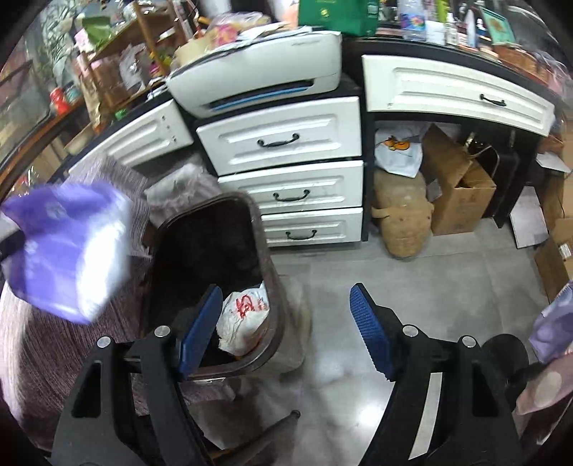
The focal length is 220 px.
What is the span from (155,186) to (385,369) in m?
0.817

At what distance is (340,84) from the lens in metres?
0.439

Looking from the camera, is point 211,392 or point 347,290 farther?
point 347,290

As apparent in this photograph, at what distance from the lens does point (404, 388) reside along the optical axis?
46 mm

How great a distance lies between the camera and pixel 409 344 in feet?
0.212

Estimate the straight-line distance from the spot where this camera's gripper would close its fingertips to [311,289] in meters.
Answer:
0.714

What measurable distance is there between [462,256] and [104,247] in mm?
1063

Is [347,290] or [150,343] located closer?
[150,343]

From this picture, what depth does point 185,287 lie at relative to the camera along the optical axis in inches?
16.47

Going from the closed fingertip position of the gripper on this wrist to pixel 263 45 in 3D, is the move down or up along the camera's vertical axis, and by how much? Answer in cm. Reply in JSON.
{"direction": "up", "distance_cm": 40.5}

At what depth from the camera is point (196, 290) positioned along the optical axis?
461mm

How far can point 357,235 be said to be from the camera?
78.9 centimetres

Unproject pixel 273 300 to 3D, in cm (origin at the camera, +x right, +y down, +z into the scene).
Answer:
(-1.6, 7.8, 24.3)

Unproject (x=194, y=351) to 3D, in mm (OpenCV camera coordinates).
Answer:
(-37, 47, 73)

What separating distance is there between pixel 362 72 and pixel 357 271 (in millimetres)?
679

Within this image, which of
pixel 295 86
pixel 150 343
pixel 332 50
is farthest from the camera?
pixel 295 86

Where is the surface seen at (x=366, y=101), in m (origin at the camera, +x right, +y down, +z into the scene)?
(0.190, -0.314, 0.440)

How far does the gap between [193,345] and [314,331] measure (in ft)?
2.349

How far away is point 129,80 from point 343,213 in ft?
3.244

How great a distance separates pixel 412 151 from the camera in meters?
0.674

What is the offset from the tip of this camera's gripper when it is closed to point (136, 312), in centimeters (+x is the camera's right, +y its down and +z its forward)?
(-22.5, 8.2, 12.6)

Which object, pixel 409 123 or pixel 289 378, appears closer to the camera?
pixel 289 378

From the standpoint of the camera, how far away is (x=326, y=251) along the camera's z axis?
2.960 ft

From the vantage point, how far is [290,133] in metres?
0.527

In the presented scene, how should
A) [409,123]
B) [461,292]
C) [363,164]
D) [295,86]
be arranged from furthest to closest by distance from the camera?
1. [409,123]
2. [461,292]
3. [363,164]
4. [295,86]

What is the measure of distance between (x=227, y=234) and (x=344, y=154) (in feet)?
1.215

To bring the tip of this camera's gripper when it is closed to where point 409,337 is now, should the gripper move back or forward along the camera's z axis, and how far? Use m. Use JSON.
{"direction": "back", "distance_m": 0.061}
